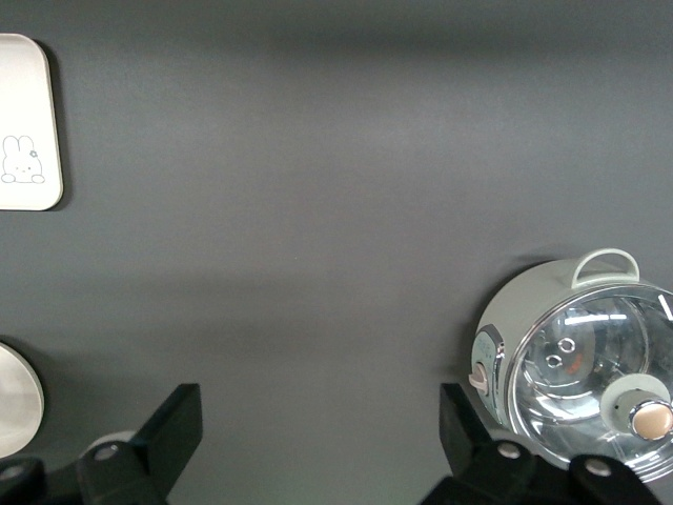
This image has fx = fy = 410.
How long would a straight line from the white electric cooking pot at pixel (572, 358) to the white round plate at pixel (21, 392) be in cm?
75.8

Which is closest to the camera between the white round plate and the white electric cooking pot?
white electric cooking pot

